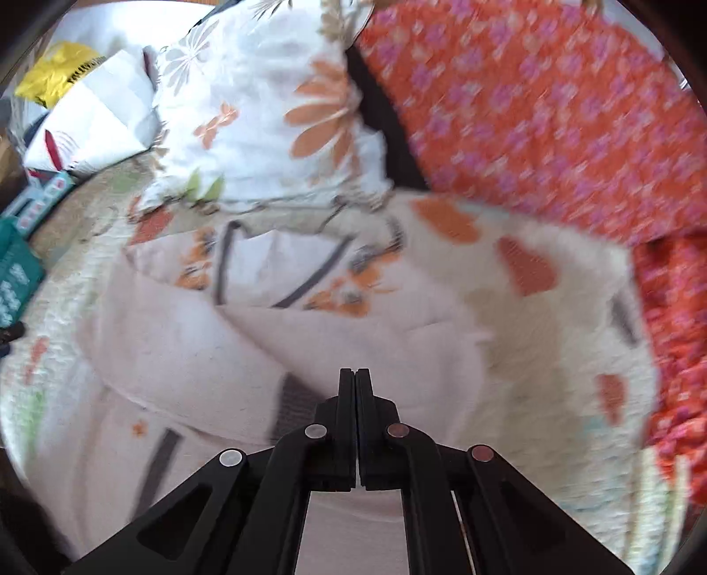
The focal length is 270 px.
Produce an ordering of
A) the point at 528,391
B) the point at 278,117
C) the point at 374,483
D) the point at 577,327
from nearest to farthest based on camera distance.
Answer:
1. the point at 374,483
2. the point at 528,391
3. the point at 577,327
4. the point at 278,117

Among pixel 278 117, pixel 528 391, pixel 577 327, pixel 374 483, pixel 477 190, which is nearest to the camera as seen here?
pixel 374 483

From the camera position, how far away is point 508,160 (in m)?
0.305

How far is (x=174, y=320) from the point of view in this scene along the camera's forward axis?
257 mm

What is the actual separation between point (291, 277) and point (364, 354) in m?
0.123

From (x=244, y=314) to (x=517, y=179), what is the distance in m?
0.414

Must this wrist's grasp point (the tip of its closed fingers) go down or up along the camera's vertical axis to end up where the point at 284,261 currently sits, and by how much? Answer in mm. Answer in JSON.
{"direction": "up", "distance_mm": 86}

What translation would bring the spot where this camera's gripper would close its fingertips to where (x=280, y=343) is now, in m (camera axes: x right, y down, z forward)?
(-0.063, -0.002, 0.108)

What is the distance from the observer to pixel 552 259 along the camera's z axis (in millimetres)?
303

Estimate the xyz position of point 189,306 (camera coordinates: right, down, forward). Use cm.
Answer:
(-17.8, 0.2, 26.6)

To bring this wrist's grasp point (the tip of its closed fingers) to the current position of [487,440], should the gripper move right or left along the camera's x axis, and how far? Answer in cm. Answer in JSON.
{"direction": "right", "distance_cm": 11.8}

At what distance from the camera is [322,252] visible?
31.4cm

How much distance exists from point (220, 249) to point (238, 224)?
0.164ft

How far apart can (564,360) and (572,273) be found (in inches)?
5.83

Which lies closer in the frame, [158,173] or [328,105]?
[328,105]

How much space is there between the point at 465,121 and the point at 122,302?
539mm

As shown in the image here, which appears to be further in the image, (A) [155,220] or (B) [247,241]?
(A) [155,220]

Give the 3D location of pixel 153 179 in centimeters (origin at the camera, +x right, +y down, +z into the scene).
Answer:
(-47.2, -30.1, 48.1)

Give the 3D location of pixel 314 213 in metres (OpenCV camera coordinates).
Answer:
(-0.046, -0.122, 0.350)

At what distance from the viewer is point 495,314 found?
258 millimetres

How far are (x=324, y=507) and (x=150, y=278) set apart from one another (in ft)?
1.147

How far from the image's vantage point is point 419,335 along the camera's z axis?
0.796 feet

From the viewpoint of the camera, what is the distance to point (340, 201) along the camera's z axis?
13.80 inches

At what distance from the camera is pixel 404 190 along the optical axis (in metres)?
0.394

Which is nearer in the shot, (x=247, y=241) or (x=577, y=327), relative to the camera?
(x=577, y=327)

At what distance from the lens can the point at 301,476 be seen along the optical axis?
60 mm

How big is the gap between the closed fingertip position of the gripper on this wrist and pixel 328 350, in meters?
0.105
